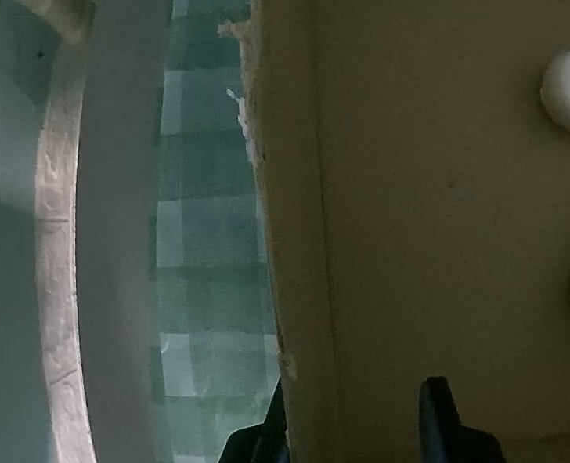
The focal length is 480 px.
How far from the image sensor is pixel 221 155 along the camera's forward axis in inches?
8.36

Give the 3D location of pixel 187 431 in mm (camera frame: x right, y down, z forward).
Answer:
(-50, 95, 215)

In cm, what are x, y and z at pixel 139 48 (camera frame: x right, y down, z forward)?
(-7.5, -9.1, 21.9)

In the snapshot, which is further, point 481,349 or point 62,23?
point 62,23

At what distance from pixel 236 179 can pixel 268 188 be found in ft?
0.40

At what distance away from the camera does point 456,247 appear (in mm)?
194

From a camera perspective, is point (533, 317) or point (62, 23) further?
point (62, 23)

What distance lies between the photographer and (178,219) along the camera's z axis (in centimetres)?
21.5

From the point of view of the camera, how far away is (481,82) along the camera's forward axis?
0.19 m

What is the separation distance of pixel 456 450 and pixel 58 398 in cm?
61.8

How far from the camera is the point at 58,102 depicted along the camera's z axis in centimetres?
54.5

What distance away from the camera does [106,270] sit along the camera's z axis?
8.68 inches

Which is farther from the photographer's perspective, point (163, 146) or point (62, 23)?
point (62, 23)

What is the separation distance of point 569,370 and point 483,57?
150 millimetres

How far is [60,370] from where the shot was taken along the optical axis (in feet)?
1.89

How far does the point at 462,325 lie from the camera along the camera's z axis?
0.19m

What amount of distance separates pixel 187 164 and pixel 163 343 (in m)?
0.08

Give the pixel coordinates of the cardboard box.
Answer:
(298, 207)
